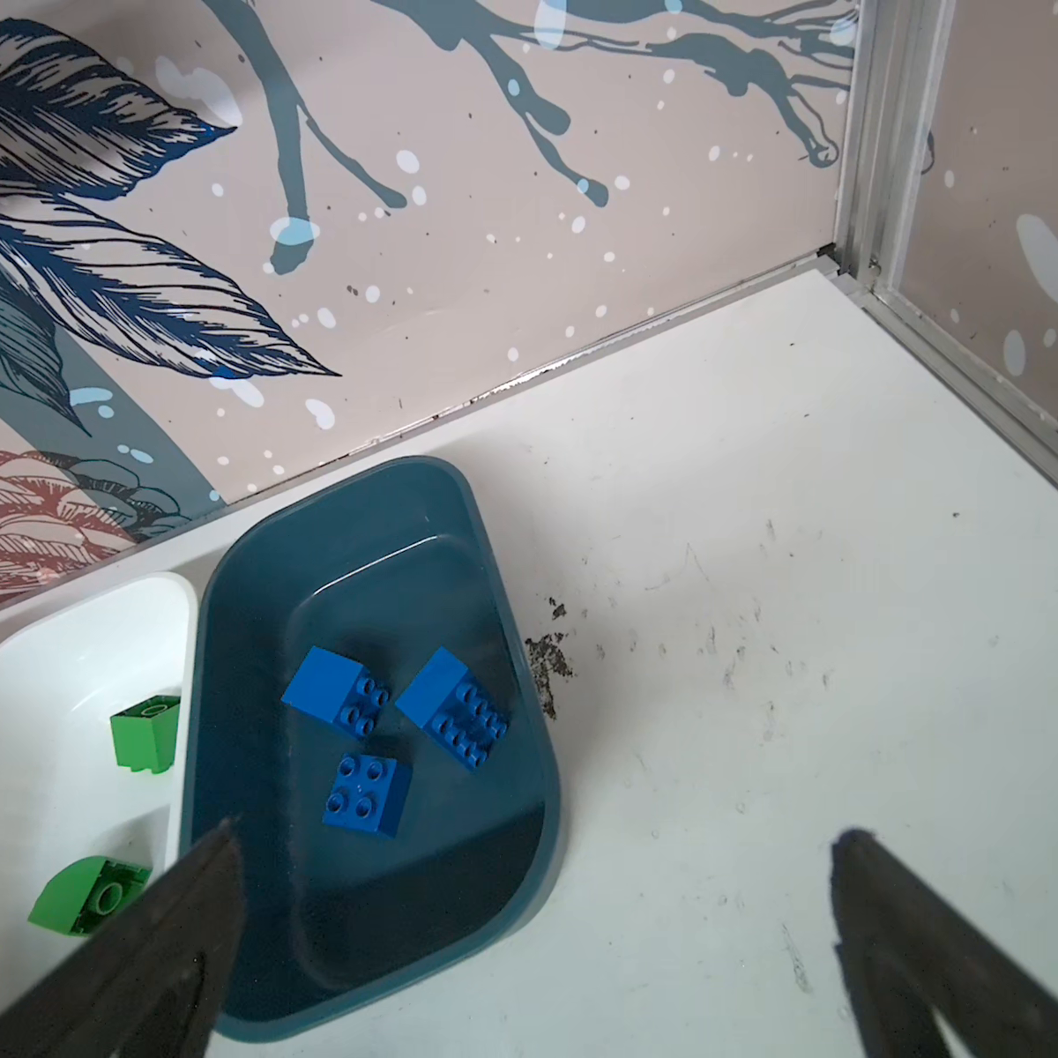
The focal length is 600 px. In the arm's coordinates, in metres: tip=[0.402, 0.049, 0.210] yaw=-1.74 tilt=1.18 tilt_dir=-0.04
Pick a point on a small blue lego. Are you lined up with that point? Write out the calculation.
Small blue lego: pixel (372, 784)
Spot straight below the gripper: (670, 970)
Error right in the picture ≈ -0.132 m
Error up in the picture ≈ 0.072 m
Picture right, in the arm's axes = (cos(yaw), sin(yaw)) = (cos(-1.74), sin(-1.74)) = (-0.168, -0.986)
Picture up, in the arm's axes = (-sin(yaw), cos(yaw)) = (0.986, -0.168)
Move = error right * picture right + error up * picture up = -0.132 * (-0.168, -0.986) + 0.072 * (0.986, -0.168) = (0.093, 0.118) m
New position = tip + move = (0.402, 0.049) + (0.093, 0.118) = (0.495, 0.167) m
Distance to move = sqrt(0.093^2 + 0.118^2) = 0.150 m
Lined up (within 0.02 m)? 0.150 >= 0.02, so no
